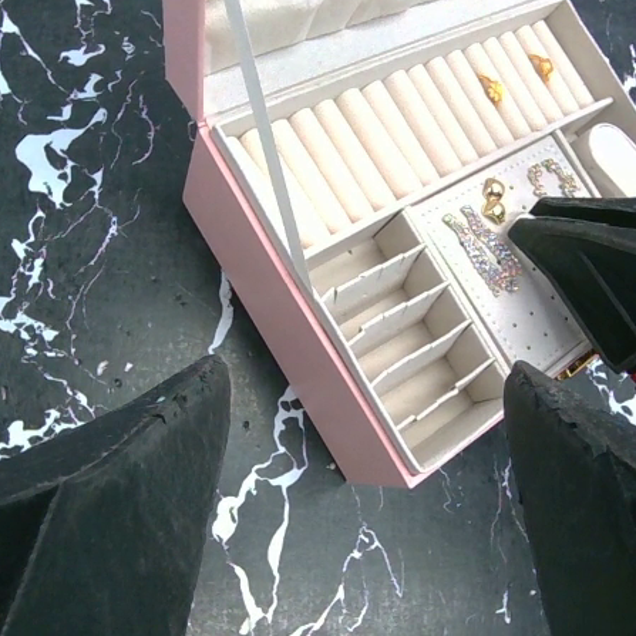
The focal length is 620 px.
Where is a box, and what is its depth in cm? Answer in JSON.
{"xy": [441, 84], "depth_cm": 31.5}
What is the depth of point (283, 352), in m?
0.30
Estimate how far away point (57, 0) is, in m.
0.32
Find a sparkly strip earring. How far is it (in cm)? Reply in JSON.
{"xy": [488, 269], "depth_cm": 28.6}
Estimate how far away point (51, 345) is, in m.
0.28
